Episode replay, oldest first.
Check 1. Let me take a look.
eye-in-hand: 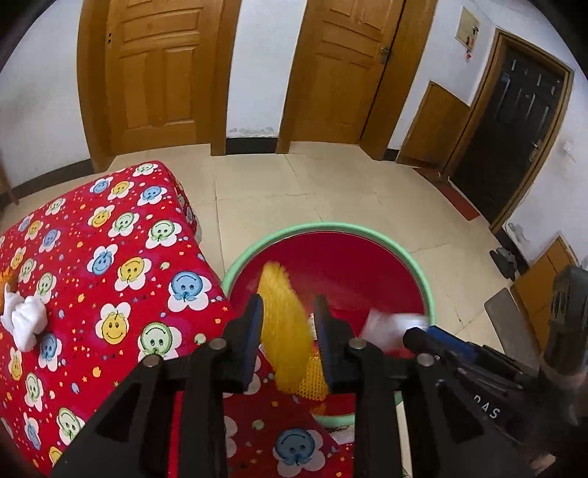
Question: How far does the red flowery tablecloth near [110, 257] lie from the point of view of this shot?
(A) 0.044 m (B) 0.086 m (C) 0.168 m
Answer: (C) 0.168 m

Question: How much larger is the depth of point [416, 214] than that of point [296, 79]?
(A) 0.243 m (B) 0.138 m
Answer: (A) 0.243 m

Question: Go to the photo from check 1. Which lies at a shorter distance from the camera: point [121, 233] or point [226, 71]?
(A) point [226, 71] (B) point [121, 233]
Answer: (B) point [121, 233]

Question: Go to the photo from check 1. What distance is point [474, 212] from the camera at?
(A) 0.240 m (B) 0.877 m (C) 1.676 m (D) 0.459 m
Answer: (C) 1.676 m

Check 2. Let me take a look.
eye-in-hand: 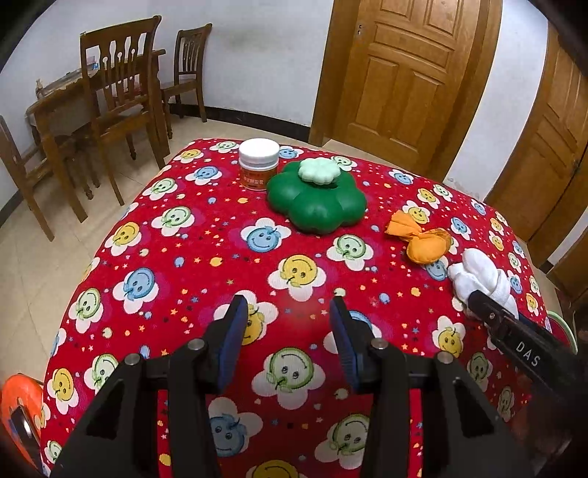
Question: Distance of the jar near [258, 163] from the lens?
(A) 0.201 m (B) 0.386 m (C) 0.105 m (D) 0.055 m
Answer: (A) 0.201 m

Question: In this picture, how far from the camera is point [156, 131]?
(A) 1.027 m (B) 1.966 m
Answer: (A) 1.027 m

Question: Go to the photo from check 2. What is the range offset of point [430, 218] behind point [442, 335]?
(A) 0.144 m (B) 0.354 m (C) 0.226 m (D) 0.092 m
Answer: (D) 0.092 m

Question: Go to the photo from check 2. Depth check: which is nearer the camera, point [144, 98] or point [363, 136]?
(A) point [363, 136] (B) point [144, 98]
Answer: (B) point [144, 98]

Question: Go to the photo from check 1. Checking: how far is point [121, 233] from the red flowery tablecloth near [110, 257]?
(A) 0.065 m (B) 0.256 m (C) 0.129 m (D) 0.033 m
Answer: (D) 0.033 m

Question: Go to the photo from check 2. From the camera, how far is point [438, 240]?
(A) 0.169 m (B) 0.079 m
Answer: (A) 0.169 m

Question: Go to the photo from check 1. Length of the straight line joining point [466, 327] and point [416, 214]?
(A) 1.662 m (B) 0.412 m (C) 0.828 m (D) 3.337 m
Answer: (C) 0.828 m

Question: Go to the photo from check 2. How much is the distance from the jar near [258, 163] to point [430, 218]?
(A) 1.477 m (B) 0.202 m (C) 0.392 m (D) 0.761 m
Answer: (B) 0.202 m

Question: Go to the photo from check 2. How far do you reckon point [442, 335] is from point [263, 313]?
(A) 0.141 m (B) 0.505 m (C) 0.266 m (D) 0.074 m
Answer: (A) 0.141 m

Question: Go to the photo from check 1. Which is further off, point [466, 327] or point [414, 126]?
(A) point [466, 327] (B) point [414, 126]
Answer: (B) point [414, 126]

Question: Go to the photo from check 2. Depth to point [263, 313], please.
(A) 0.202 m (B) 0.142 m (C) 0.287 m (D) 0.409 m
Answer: (B) 0.142 m

